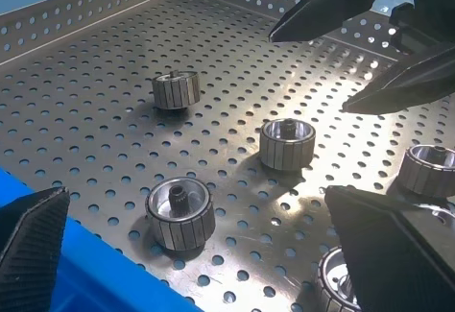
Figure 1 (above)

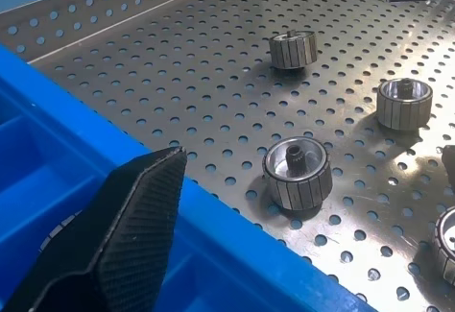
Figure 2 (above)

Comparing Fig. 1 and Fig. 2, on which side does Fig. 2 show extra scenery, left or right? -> left
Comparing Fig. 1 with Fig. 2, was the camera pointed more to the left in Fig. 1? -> no
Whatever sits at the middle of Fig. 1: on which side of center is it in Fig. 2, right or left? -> right
